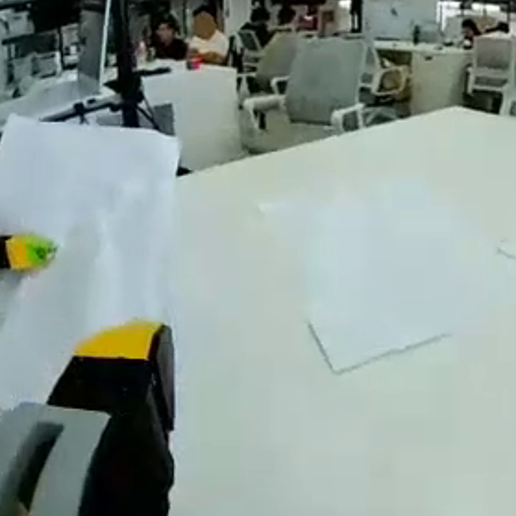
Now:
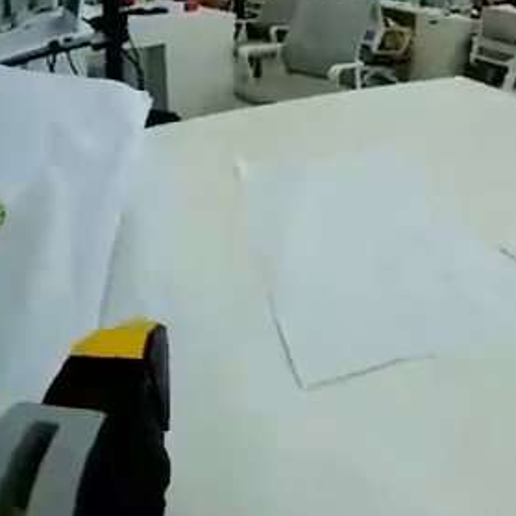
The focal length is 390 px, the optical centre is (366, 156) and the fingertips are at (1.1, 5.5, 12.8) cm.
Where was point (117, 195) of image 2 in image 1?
[157, 229]
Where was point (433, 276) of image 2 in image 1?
[443, 278]
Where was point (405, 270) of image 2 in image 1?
[418, 275]
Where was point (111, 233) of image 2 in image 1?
[156, 264]
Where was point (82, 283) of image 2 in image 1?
[132, 307]
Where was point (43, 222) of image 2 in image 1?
[92, 256]
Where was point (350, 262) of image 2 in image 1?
[370, 273]
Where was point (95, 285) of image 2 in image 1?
[144, 308]
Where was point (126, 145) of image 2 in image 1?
[160, 184]
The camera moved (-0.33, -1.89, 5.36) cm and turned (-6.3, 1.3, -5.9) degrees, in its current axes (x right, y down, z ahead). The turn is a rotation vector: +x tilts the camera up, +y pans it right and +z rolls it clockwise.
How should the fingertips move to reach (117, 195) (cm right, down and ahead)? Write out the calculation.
Same point in image 1: (157, 229)
Lens distortion: large, but it mostly cancels out here
Without the rotation = (157, 229) rotated by (6.3, -1.3, 5.9) degrees = (144, 164)
Disparity in y = 164 - 195 = -31 px
Pixels from centre = 164 - 156 = 8 px
Depth = (focal length * move down - pixels from centre * move ahead) / disparity = (390 * (-1.89) - 8 * 5.36) / (-31) = (-737.1 - 42.88) / (-31) = -779.98 / (-31) = 25.2 cm
Right of the camera: about -19.0 cm
Down from the camera: about 3.0 cm
Offset = (right, down, depth) - fingertips = (-19.0, 3.0, 25.2) - (1.1, 5.5, 12.8) = (-20.1, -2.5, 12.4) cm
Is that point where the fingertips would close? no
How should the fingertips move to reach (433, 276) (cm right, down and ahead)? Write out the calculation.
Same point in image 1: (443, 278)
Lens distortion: small
Without the rotation = (443, 278) rotated by (6.3, -1.3, 5.9) degrees = (421, 239)
Disparity in y = 239 - 276 = -37 px
Pixels from centre = 239 - 156 = 83 px
Depth = (focal length * move down - pixels from centre * move ahead) / disparity = (390 * (-1.89) - 83 * 5.36) / (-37) = (-737.1 - 444.88) / (-37) = -1181.98 / (-37) = 31.9 cm
Right of the camera: about 5.7 cm
Down from the camera: about 10.3 cm
Offset = (right, down, depth) - fingertips = (5.7, 10.3, 31.9) - (1.1, 5.5, 12.8) = (4.6, 4.8, 19.1) cm
Is that point where the fingertips would close? no
